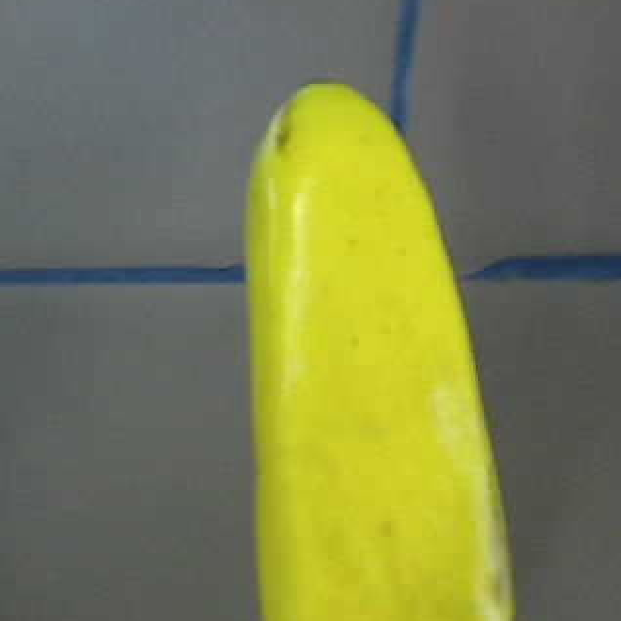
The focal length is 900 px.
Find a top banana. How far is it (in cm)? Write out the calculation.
Position in the image: (381, 522)
Opposite edges: (256, 470), (490, 453)
Apparent size = √((490 - 256)² + (470 - 453)²) = 235 px
Actual size ≈ 3.4 cm
Distance = focal length · actual size / apparent size = 900 · 3.4 / 235 = 13.0 cm
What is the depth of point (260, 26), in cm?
47.7
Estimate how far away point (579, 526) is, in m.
0.328
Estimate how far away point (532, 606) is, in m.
0.333
